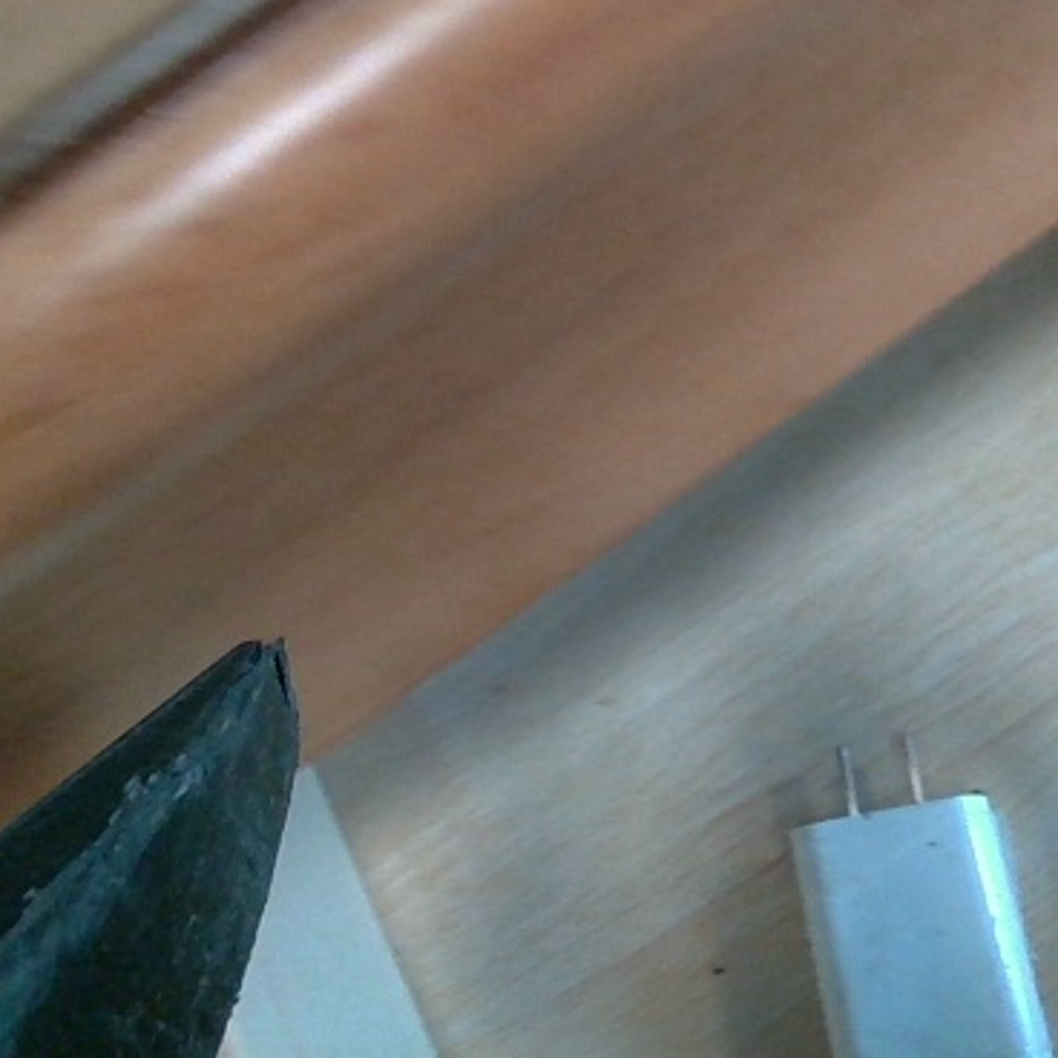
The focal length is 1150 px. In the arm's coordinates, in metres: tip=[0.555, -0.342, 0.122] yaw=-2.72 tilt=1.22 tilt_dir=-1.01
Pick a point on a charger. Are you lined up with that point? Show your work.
Charger: at (921, 950)
Spot straight below the gripper: (925, 1032)
Error right in the image ~ 0.002 m
Error up in the image ~ 0.013 m
Image right, in the arm's axes = (cos(yaw), sin(yaw)) = (cos(-2.72), sin(-2.72)) = (-0.912, -0.409)
Image up, in the arm's axes = (-sin(yaw), cos(yaw)) = (0.409, -0.912)
Move = error right * image right + error up * image up = 0.002 * (-0.912, -0.409) + 0.013 * (0.409, -0.912) = (0.003, -0.013) m
Target = tip + move = (0.555, -0.342) + (0.003, -0.013) = (0.558, -0.355) m
Distance to move = sqrt(0.003**2 + (-0.013)**2) = 0.013 m
Lined up (within 0.02 m)? 0.013 < 0.02, so yes
